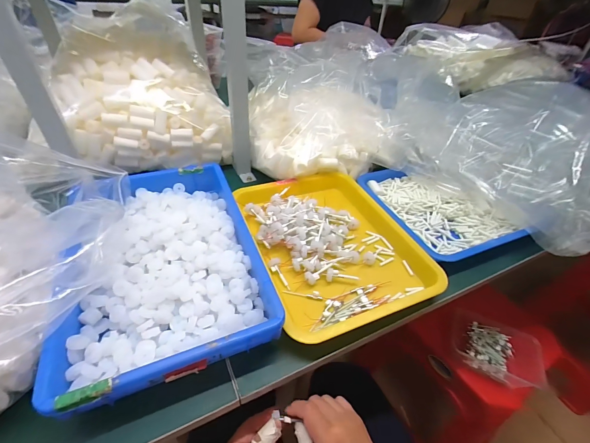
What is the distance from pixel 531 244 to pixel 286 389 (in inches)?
26.14

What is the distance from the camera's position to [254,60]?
1093 mm

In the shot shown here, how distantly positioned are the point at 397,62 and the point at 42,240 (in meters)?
0.699

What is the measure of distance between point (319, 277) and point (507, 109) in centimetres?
54.4

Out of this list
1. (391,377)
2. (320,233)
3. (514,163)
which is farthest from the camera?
(391,377)

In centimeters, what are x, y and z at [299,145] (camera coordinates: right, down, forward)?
(0.8, -14.9, 58.2)

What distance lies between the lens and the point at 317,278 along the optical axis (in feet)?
1.451

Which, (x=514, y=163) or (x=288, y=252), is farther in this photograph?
(x=514, y=163)

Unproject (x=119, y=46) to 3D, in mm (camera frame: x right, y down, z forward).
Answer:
(-321, -319, 540)

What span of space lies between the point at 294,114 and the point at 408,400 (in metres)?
0.865

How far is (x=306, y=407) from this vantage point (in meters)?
0.356

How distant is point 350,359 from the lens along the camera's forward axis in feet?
3.388

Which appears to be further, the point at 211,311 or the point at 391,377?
the point at 391,377

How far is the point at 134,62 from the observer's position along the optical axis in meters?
0.545

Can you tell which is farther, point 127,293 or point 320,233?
point 320,233

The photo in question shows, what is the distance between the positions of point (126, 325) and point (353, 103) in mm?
539

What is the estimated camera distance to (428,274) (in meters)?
0.452

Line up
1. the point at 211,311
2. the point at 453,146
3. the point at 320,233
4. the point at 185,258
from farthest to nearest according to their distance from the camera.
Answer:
the point at 453,146 → the point at 320,233 → the point at 185,258 → the point at 211,311

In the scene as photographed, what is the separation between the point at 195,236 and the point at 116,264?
0.111 metres

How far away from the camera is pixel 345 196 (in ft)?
1.980

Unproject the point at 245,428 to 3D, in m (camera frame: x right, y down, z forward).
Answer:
(-0.064, 0.265, 0.379)

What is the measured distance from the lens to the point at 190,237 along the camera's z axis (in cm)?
44.3

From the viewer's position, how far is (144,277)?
1.324 feet
